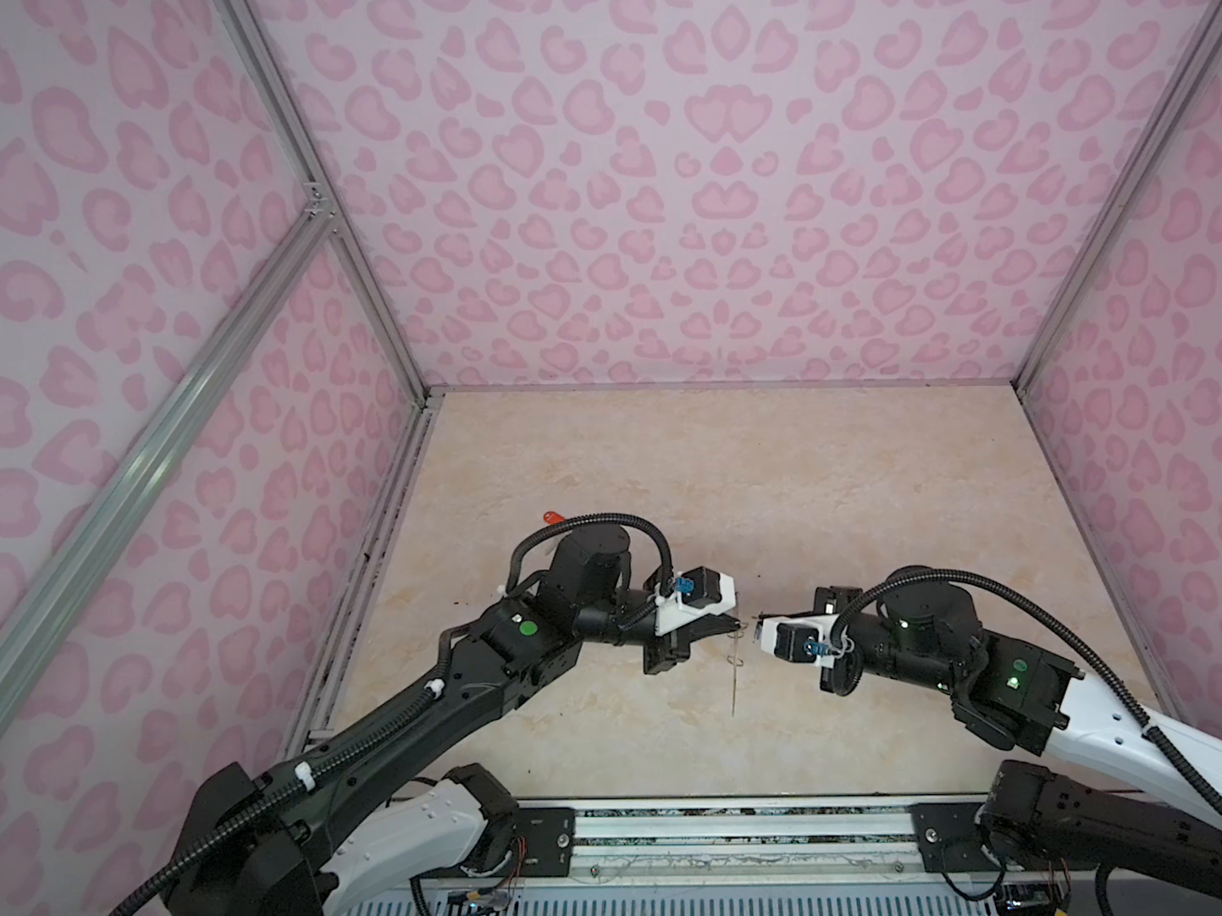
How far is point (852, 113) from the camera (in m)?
0.884
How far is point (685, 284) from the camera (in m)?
1.093
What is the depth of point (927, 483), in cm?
108.3
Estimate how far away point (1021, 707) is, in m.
0.515
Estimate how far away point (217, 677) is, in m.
0.758
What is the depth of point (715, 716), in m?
0.847
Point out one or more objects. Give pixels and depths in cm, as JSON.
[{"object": "diagonal aluminium frame bar", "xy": [313, 223], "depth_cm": 90.0}, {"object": "aluminium base rail", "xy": [837, 841], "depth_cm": 75.9}]
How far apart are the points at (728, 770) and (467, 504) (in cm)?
58.8
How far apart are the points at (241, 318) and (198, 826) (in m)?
0.576
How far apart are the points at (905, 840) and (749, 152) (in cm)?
93.1
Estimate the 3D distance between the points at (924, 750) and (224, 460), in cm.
95.2
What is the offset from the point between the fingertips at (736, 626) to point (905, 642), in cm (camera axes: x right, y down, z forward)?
13.9, -2.8, -14.3
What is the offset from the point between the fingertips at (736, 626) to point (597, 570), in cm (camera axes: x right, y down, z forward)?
-13.6, -8.8, -12.5
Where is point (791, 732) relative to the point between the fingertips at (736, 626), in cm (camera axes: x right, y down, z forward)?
8.2, 17.7, 12.8
